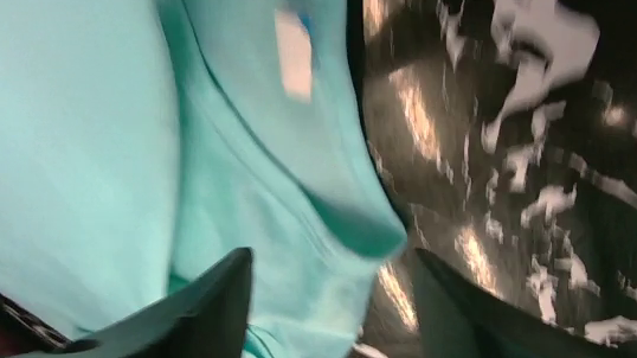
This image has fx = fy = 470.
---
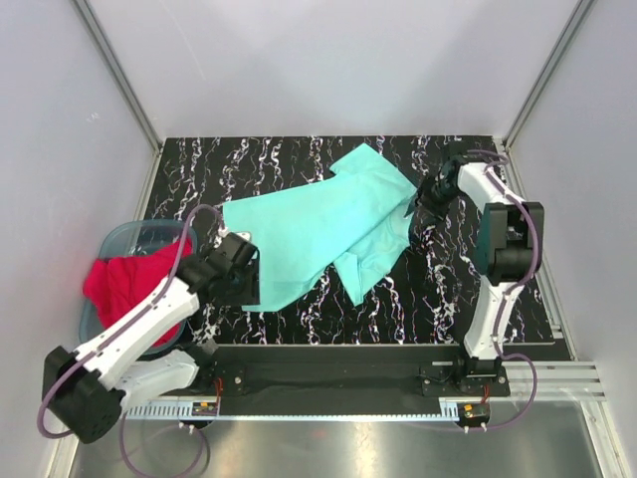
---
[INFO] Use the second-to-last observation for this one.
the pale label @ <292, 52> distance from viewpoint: 16 cm.
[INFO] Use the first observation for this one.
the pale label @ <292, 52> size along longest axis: 3 cm.
